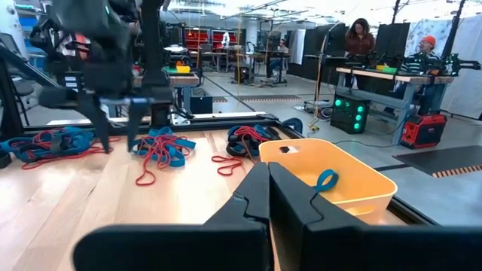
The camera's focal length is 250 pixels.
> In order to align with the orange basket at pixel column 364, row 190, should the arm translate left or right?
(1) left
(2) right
(2)
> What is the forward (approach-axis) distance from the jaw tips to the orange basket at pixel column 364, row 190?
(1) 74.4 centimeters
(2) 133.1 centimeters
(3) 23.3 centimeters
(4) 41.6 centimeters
(3)
